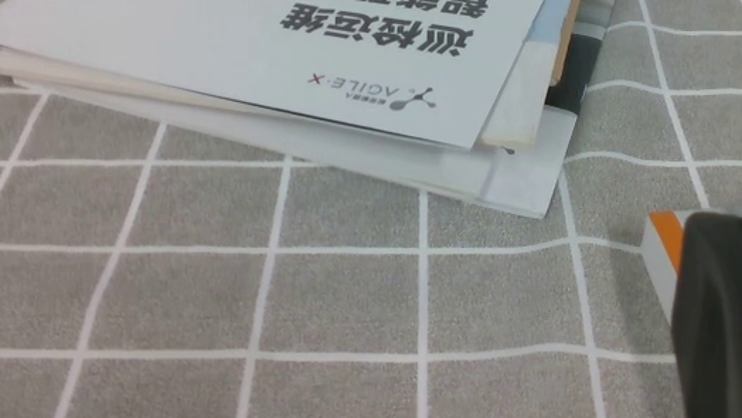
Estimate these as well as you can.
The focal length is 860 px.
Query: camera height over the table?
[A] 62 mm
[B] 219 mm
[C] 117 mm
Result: [B] 219 mm
